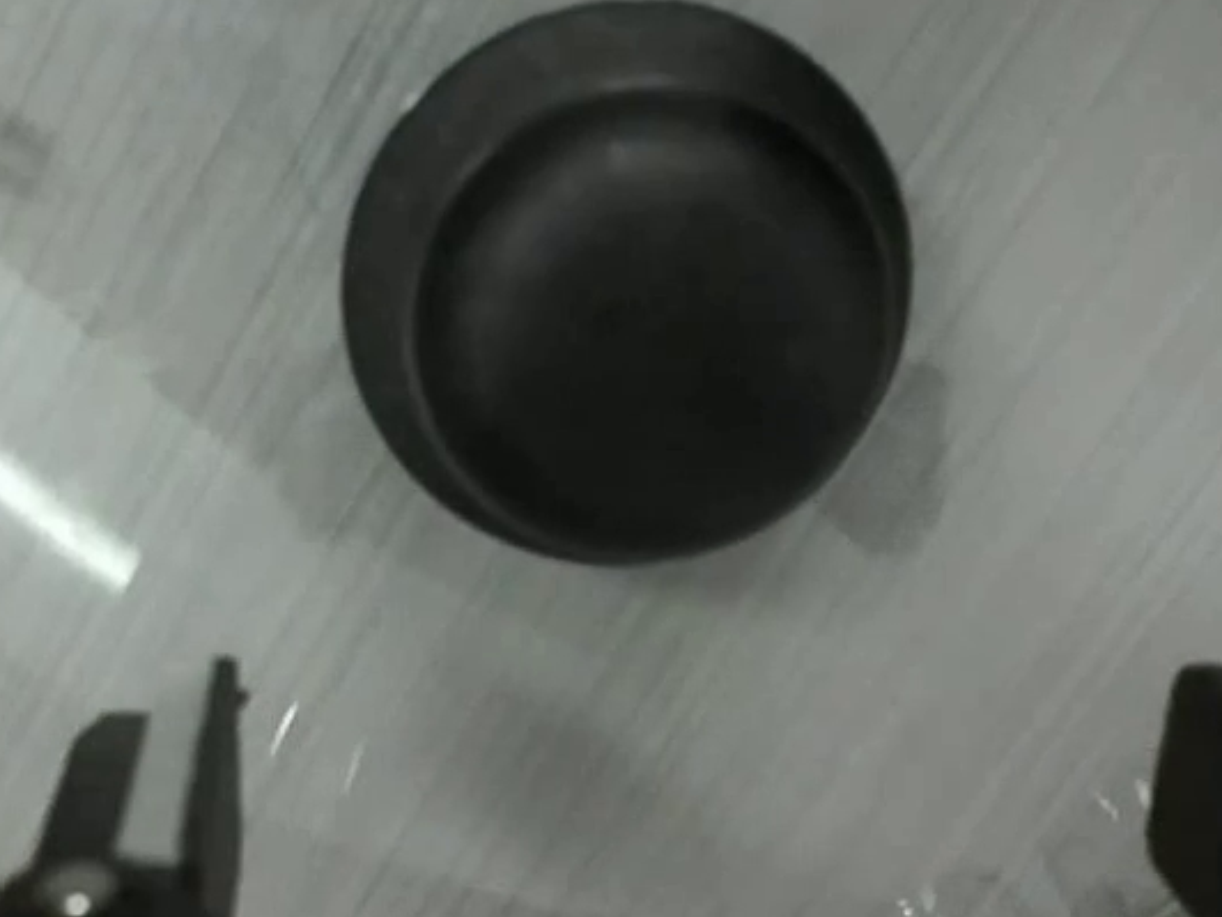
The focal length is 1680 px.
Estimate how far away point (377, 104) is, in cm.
20.5
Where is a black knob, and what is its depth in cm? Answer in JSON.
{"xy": [621, 256], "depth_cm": 15.2}
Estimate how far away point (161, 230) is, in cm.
21.1
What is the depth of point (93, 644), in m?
0.23
